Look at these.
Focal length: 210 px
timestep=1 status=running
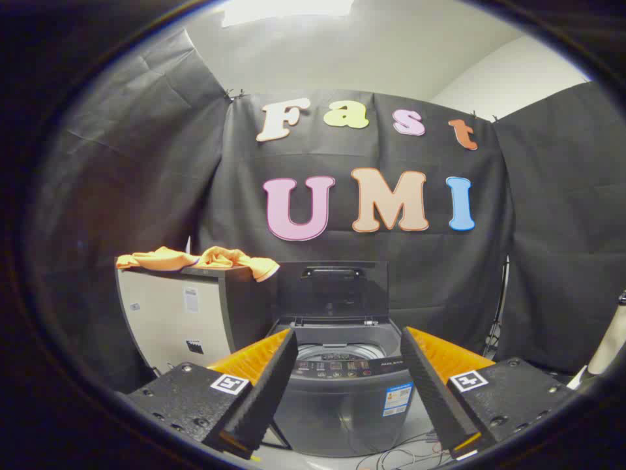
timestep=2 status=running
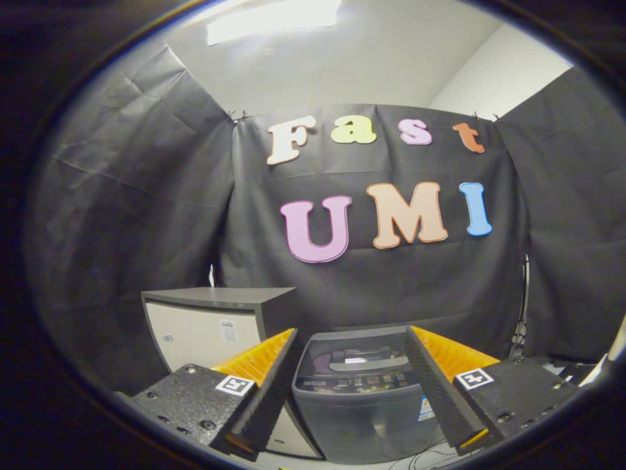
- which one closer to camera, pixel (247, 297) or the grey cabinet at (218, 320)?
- The grey cabinet at (218, 320).
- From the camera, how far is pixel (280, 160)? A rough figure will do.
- 1075 mm.
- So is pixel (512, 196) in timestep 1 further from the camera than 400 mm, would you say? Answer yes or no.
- Yes.
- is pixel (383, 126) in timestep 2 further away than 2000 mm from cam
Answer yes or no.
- No.
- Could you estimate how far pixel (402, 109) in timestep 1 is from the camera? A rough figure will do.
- 996 mm.
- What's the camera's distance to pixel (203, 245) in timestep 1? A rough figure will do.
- 960 mm.
